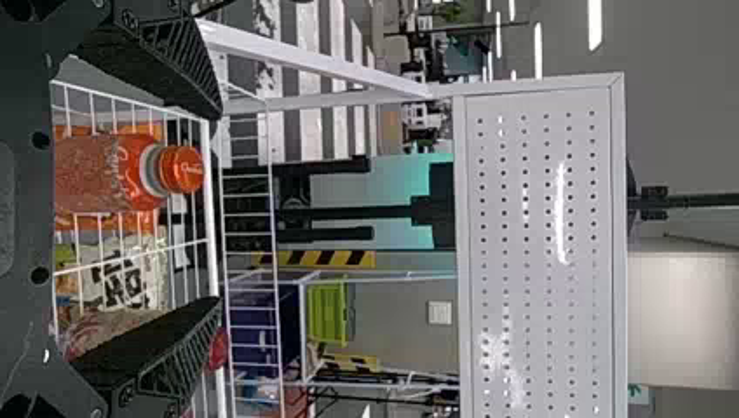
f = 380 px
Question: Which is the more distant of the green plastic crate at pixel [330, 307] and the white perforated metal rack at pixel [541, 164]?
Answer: In terms of distance to the camera, between the green plastic crate at pixel [330, 307] and the white perforated metal rack at pixel [541, 164] the larger belongs to the green plastic crate.

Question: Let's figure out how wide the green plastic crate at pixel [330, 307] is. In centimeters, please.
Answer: To fit around the green plastic crate at pixel [330, 307], the fingers should spread 22.5 centimeters.

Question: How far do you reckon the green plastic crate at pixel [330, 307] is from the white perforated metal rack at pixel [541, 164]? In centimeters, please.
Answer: A string stretched from the green plastic crate at pixel [330, 307] to the white perforated metal rack at pixel [541, 164] would measure 163.2 centimeters.

